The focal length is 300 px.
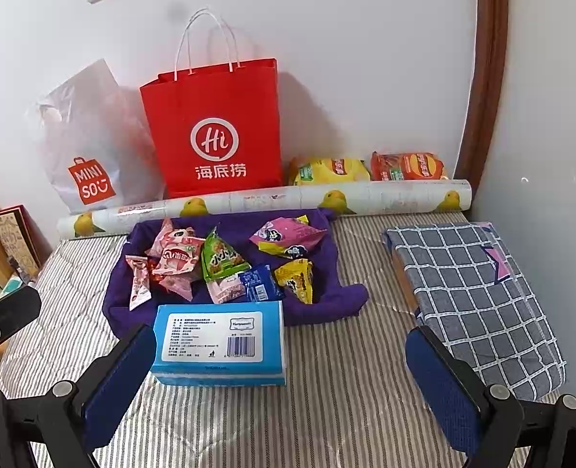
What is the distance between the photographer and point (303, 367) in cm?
33.9

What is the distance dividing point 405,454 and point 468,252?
0.332 meters

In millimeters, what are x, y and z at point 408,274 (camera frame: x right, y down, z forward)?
(172, 56, 395)

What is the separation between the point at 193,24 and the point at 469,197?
2.110 feet

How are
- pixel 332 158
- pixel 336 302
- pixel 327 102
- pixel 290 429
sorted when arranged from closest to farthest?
pixel 290 429 < pixel 336 302 < pixel 327 102 < pixel 332 158

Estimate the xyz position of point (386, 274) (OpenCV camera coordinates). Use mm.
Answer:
(157, 63, 450)

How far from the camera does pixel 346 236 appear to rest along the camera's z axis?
1.714 feet

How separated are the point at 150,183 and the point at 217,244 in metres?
0.237

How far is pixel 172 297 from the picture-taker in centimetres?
41.7

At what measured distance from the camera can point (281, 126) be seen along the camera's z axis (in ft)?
1.976

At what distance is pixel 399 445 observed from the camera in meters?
0.253

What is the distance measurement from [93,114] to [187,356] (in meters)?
0.413

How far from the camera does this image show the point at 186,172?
52.6 centimetres

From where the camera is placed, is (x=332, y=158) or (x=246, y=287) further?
(x=332, y=158)

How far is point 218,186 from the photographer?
0.549 meters

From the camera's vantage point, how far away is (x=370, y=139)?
63.2 centimetres

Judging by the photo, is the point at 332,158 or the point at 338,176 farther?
the point at 332,158
